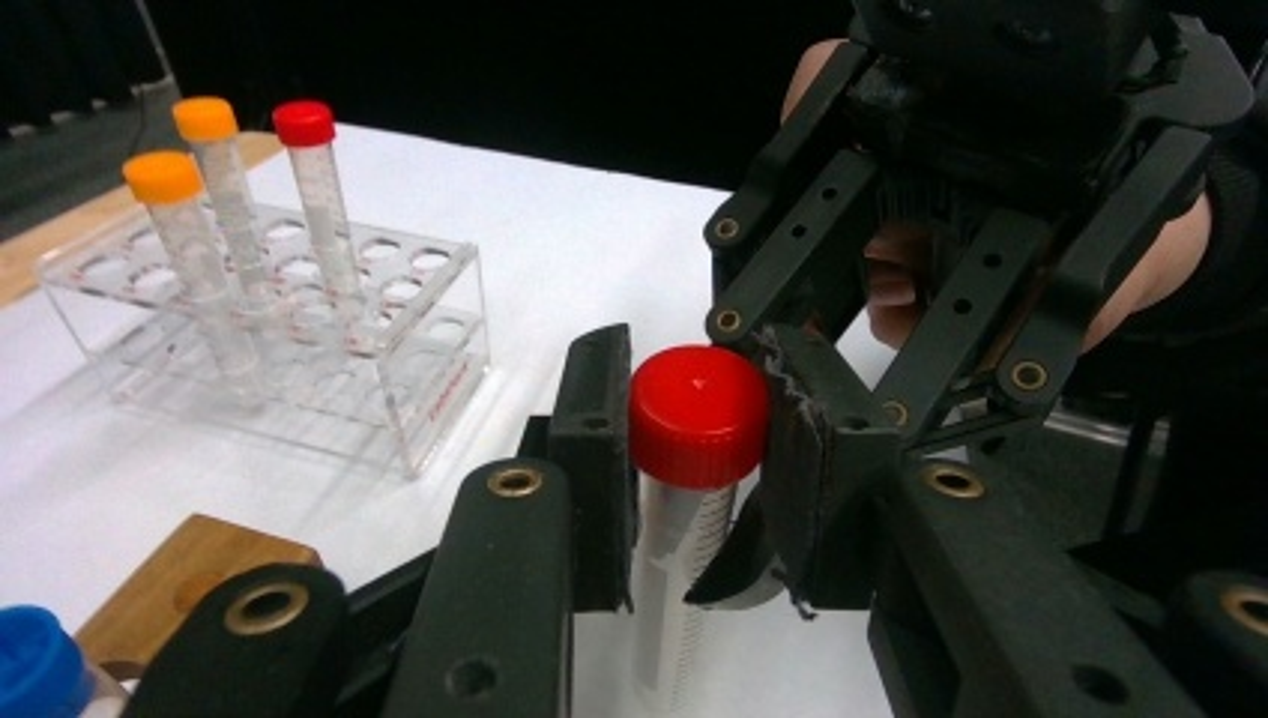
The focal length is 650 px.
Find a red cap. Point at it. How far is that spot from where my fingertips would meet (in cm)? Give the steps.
Where the fingertips would meet: pixel (689, 402), depth ~ 11.4 cm
Red cap: pixel (698, 390), depth ~ 10.2 cm
Ahead = object depth - fingertip depth = 10.2 - 11.4 = -1.2 cm
Right of the fingertips ~ 0.0 cm
Down from the fingertips ~ -0.3 cm
Total distance = sqrt(ahead**2 + right**2 + down**2) = sqrt((-1.2)**2 + 0.0**2 + (-0.3)**2) = 1.2 cm
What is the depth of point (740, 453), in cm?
9.8
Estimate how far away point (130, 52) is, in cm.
210.3
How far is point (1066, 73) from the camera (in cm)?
11.2
